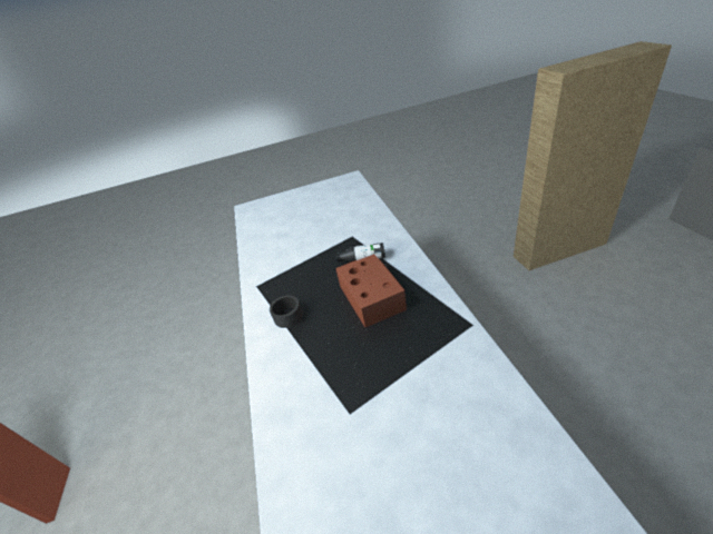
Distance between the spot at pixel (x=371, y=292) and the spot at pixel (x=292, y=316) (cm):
24.6 centimetres
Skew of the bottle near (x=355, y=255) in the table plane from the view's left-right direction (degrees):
3°
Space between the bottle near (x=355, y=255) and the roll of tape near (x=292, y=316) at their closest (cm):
21.7 centimetres
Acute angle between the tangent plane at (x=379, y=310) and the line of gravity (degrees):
0°
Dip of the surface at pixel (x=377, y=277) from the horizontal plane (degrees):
0°
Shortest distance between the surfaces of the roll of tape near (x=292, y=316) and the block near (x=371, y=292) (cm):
14.5 centimetres
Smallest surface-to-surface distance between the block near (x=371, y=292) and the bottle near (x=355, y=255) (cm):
5.1 centimetres
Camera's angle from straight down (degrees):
51°
